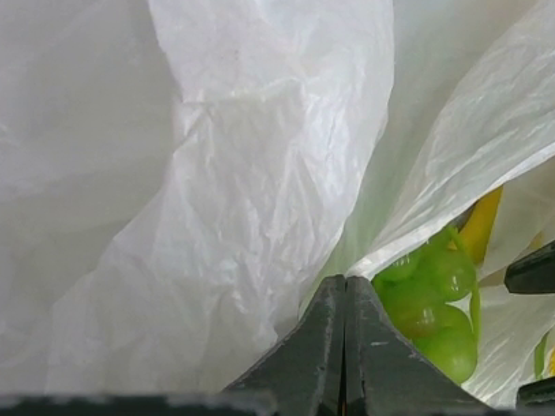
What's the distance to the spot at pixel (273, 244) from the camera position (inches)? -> approximately 4.6 inches
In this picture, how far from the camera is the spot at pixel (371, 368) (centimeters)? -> approximately 8.8 centimeters
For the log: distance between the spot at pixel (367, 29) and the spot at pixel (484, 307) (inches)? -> approximately 5.2 inches
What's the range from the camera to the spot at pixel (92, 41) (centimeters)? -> approximately 14.8 centimeters
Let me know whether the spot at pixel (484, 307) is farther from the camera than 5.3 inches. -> yes
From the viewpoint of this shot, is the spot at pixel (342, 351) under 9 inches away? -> yes
